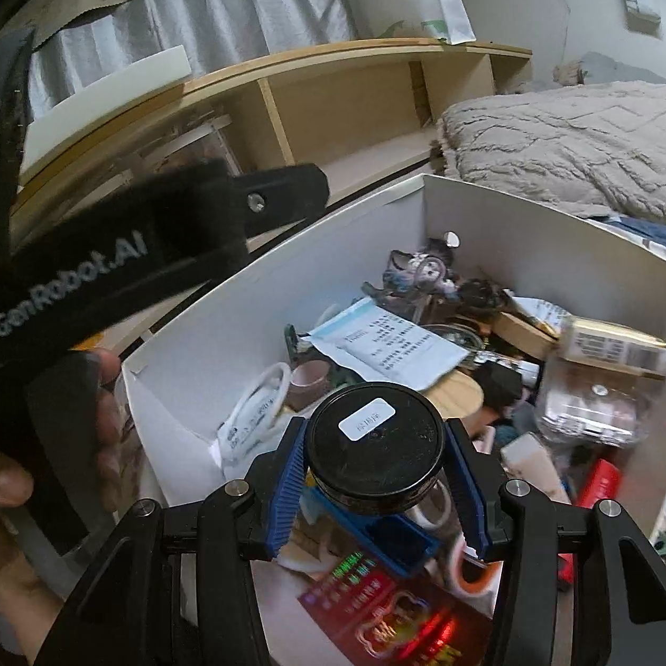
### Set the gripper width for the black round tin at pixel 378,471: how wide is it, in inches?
1.7 inches.

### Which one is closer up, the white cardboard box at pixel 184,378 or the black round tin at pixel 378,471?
The black round tin.

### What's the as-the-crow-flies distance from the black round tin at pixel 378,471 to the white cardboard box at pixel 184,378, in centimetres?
17.0 centimetres.

